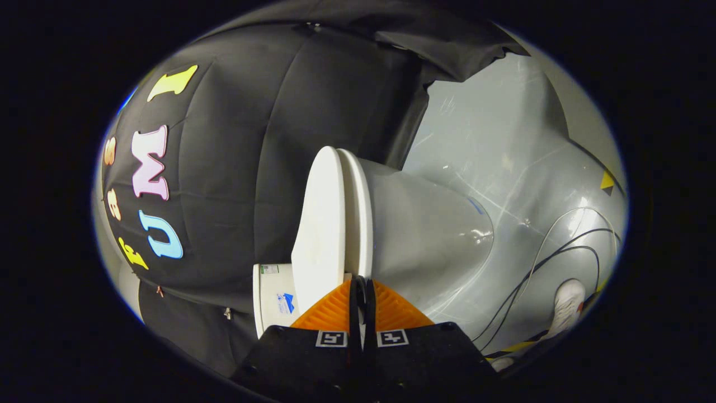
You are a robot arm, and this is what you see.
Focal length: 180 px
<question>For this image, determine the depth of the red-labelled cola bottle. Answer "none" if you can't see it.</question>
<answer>none</answer>
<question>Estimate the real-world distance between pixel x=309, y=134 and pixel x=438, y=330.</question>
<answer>0.690 metres</answer>
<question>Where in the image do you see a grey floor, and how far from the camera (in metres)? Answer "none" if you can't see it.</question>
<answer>x=503, y=139, 0.362 metres</answer>
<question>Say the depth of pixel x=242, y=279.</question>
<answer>0.796 metres</answer>
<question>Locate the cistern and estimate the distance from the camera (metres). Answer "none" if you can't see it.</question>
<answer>x=274, y=299, 0.435 metres</answer>
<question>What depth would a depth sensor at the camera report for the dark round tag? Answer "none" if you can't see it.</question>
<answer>none</answer>
